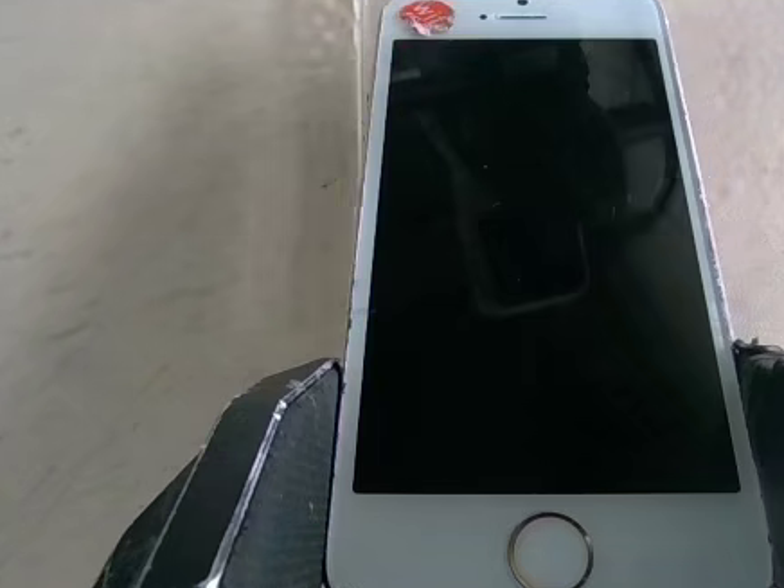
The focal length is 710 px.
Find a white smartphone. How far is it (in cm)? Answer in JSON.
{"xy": [543, 466], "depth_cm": 9.2}
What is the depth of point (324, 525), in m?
0.088
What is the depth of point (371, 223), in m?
0.113
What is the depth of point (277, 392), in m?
0.084
